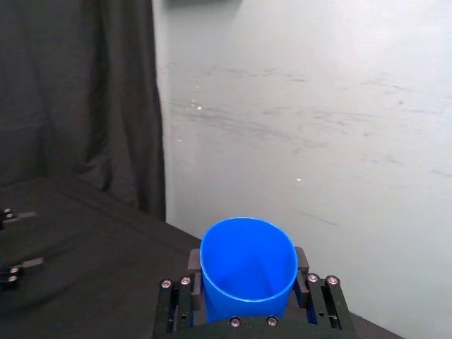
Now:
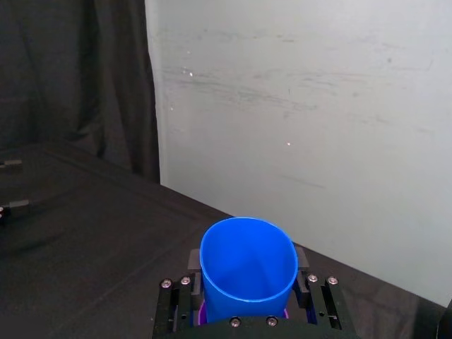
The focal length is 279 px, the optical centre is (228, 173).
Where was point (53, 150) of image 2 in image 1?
[60, 184]
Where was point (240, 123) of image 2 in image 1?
[249, 157]
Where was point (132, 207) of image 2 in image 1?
[143, 252]
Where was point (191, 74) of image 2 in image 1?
[199, 108]
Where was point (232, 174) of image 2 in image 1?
[239, 207]
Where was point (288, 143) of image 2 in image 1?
[298, 179]
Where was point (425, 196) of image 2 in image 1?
[441, 238]
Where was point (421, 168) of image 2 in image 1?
[436, 209]
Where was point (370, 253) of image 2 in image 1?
[384, 292]
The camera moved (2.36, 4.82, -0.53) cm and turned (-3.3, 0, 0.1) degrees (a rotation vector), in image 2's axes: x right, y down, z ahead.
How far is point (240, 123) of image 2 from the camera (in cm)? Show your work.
Same point in image 1: (249, 157)
Lens distortion: small
Without the rotation = (249, 157) rotated by (3.3, 0, -0.1) degrees = (249, 141)
Shift in y = 141 - 123 = 18 px
Pixels from centre = 141 - 173 = -32 px
Depth = (focal length * move down - pixels from centre * move ahead) / shift = (279 * 4.82 - (-32) * (-0.53)) / 18 = (1344.78 - 16.96) / 18 = 1327.82 / 18 = 73.8 cm
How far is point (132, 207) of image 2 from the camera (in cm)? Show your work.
Same point in image 1: (143, 252)
Lens distortion: small
Without the rotation = (143, 252) rotated by (3.3, 0, -0.1) degrees = (144, 235)
Shift in y = 235 - 207 = 28 px
Pixels from centre = 235 - 173 = 62 px
Depth = (focal length * move down - pixels from centre * move ahead) / shift = (279 * 4.82 - 62 * (-0.53)) / 28 = (1344.78 - (-32.86)) / 28 = 1377.64 / 28 = 49.2 cm
